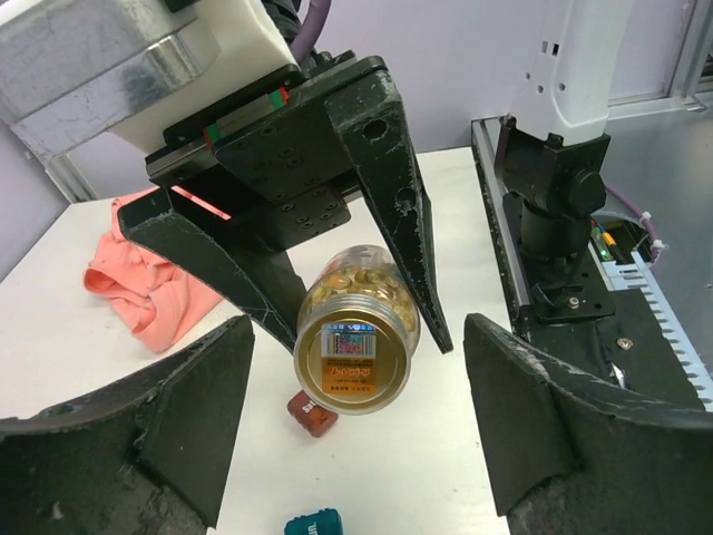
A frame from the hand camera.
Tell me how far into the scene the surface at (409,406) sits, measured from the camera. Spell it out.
thirty-seven centimetres
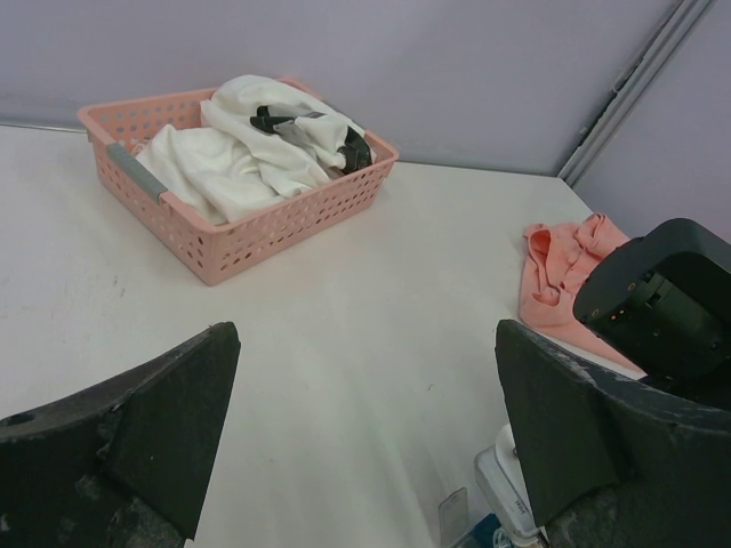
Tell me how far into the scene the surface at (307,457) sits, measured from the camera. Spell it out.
thirty-five centimetres
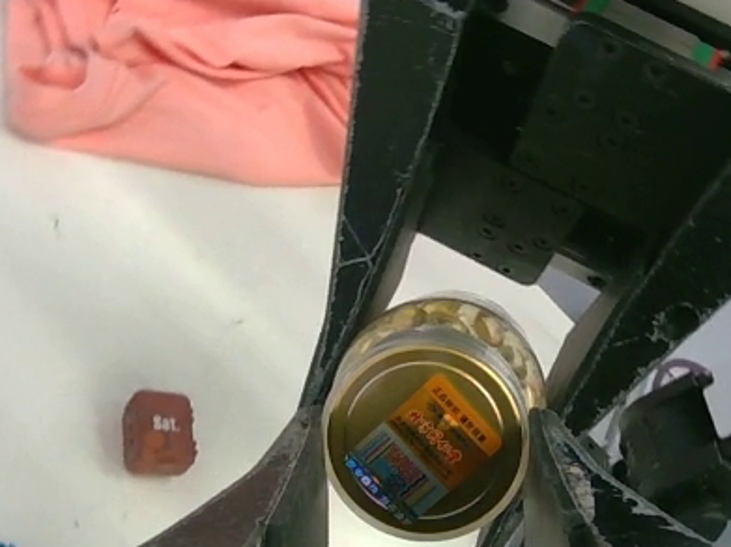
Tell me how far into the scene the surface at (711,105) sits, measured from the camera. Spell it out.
fourteen centimetres
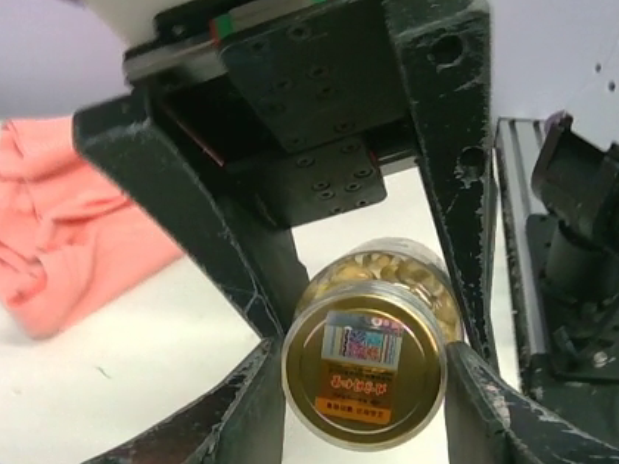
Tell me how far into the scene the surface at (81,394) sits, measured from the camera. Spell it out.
forty-two centimetres
